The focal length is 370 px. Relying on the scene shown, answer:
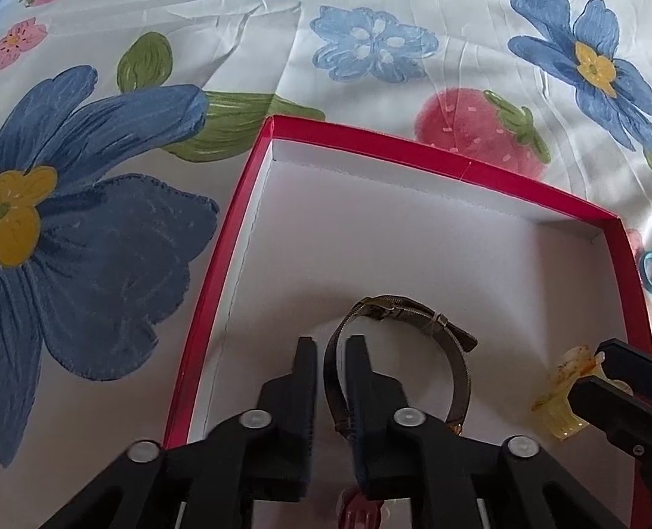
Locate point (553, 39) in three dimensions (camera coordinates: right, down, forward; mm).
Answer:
(282, -276, 325)

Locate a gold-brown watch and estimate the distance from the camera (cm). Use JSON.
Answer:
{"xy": [413, 317], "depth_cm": 14.4}

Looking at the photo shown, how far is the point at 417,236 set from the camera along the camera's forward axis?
168 mm

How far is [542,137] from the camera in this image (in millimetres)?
248

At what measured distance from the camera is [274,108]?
0.753ft

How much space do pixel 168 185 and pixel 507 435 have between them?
19.8cm

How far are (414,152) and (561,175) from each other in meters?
0.156

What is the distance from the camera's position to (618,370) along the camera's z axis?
4.63 inches

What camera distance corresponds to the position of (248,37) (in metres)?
0.251

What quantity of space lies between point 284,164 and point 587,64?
1.449 ft

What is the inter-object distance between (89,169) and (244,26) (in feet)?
0.582

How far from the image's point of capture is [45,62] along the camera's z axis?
220 mm

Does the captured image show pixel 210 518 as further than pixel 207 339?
No

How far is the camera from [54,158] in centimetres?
17.7

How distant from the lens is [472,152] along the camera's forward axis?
23.9 centimetres

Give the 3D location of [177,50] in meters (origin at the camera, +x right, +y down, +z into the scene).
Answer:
(-0.119, -0.169, 0.239)

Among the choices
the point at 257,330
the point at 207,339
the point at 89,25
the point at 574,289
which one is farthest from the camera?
the point at 89,25

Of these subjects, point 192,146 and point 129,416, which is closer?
point 129,416
